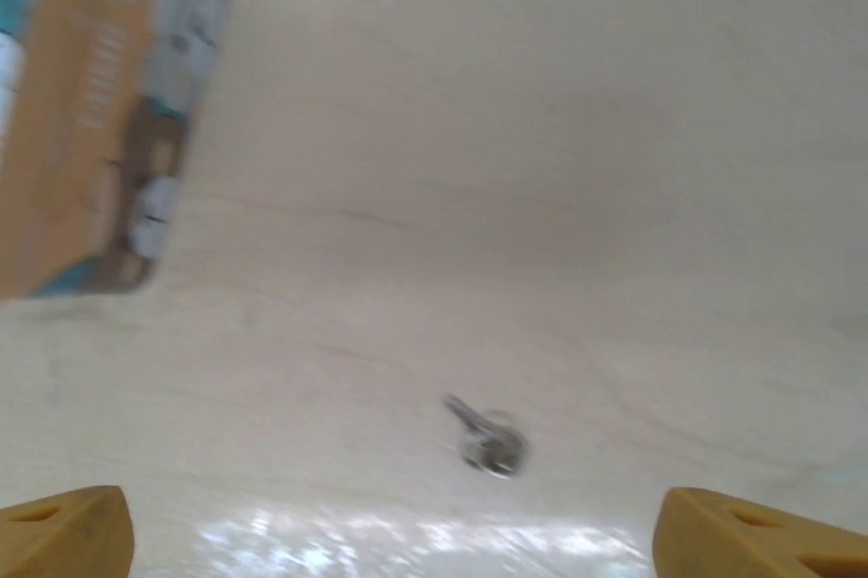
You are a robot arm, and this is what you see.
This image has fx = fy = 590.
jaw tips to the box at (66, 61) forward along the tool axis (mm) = 86
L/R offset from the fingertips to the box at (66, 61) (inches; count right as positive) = -3
